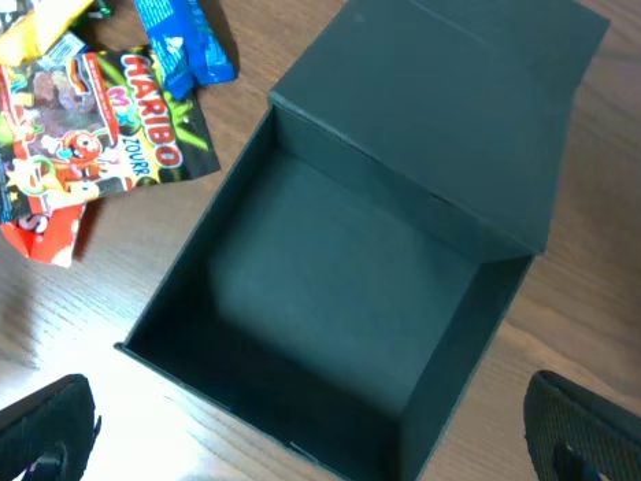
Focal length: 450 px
Question: What's the straight-line gap from fingertip to the barcode? (Unit: centimeters) Reply in plain English.
Answer: Roughly 35 cm.

Question: Could you estimate how far the blue foil packet near (186, 47) is from the fingertips of the gripper? (Unit: centimeters) Reply in plain English.
Answer: 31 cm in a straight line.

